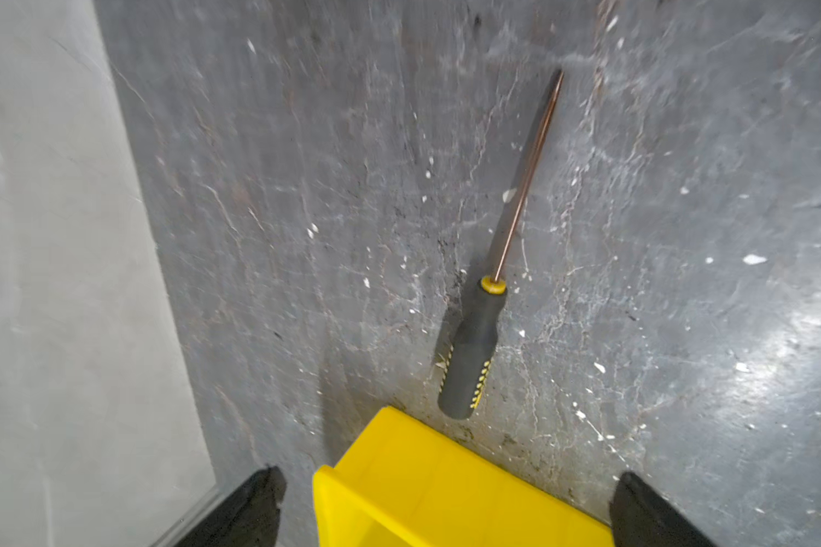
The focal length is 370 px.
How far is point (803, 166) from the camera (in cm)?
13.3
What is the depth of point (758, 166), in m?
0.139
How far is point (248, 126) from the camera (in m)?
0.251
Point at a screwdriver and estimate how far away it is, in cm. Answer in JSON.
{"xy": [466, 367], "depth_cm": 21.5}
